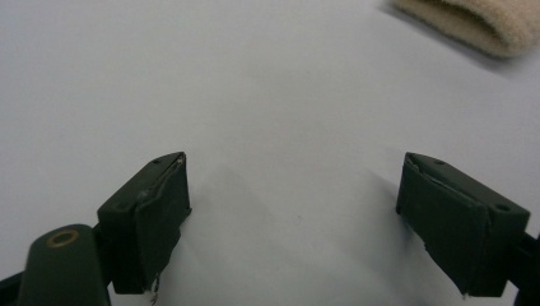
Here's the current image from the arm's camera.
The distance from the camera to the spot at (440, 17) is 145 millimeters.
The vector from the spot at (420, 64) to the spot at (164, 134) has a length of 130 millimeters.
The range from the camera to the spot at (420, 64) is 141 millimeters.
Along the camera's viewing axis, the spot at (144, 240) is 63 millimeters out.
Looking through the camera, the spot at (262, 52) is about 144 millimeters away.
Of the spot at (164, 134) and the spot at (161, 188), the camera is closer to the spot at (161, 188).
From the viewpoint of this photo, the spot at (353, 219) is 103 millimeters away.
